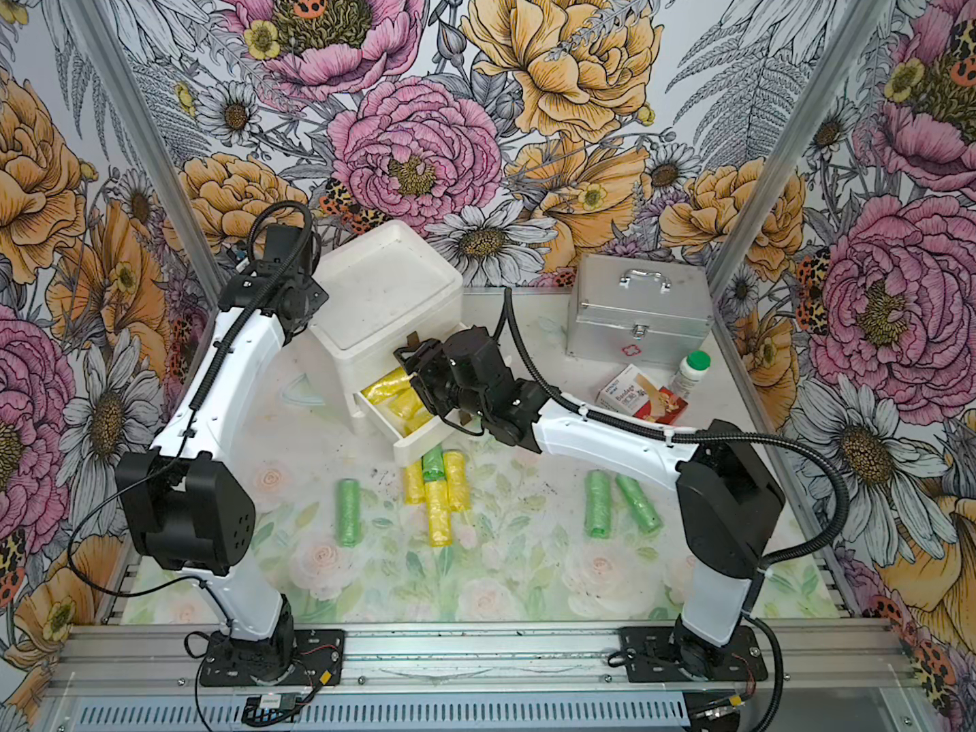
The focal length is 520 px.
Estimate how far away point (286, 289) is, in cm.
59.7
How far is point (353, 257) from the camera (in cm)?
93.9
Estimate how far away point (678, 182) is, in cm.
105.7
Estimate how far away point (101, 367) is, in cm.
85.3
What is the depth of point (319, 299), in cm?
77.8
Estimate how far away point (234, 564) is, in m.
0.50
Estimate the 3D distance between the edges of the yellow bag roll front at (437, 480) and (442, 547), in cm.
10.9
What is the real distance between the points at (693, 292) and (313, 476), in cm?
81.4
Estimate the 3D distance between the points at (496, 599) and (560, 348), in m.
0.54
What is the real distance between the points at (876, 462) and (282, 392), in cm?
103.9
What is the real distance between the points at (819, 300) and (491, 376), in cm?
67.9
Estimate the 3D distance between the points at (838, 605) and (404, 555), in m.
0.70
